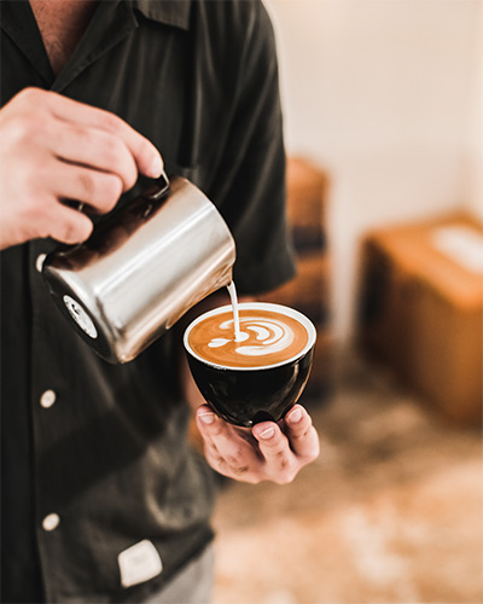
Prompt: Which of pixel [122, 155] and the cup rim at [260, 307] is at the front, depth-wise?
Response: Pixel [122, 155].

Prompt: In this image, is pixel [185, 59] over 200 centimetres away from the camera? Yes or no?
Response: No.

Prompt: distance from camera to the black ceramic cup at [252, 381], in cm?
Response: 72.2 centimetres.

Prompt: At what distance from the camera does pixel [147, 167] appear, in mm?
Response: 652 millimetres.

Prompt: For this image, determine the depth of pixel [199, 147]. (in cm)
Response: 93.5 centimetres.

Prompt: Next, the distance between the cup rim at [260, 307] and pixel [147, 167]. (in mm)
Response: 208 millimetres.

